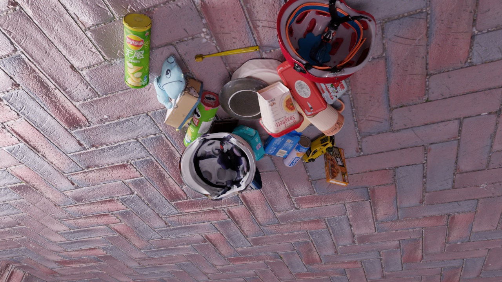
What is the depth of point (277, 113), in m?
0.991
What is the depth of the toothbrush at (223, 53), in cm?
102.7
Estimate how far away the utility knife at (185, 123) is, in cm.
121.1
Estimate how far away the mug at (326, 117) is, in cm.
115.4
